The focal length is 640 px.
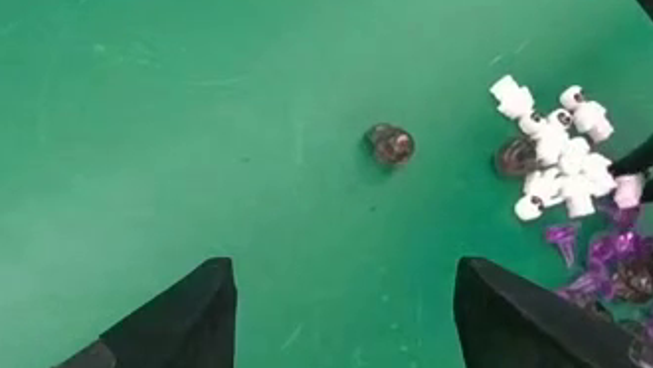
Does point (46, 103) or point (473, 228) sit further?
point (473, 228)

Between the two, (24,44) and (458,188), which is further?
(458,188)

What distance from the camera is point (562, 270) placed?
0.35m

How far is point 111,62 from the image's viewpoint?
0.935 ft

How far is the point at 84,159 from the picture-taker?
0.27m

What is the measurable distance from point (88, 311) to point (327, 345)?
10.2 centimetres

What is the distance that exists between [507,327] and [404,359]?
0.709 feet

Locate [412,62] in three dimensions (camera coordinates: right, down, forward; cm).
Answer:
(4.6, -6.6, 35.2)

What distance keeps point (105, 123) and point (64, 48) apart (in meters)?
0.04

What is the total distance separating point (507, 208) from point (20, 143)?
0.24m

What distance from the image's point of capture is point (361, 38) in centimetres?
34.4

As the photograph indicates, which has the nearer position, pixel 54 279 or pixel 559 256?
pixel 54 279

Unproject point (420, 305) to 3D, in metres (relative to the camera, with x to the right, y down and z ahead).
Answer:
(0.044, 0.057, 0.306)

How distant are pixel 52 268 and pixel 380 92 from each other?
18.3 cm

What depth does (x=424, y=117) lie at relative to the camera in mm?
342

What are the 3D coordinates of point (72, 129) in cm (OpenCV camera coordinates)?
(-10.9, -2.3, 26.8)

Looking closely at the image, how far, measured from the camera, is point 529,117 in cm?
36.7

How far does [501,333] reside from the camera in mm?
89

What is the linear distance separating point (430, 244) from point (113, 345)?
259 millimetres

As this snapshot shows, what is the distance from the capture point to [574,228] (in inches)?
14.03

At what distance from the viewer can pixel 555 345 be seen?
0.247 ft
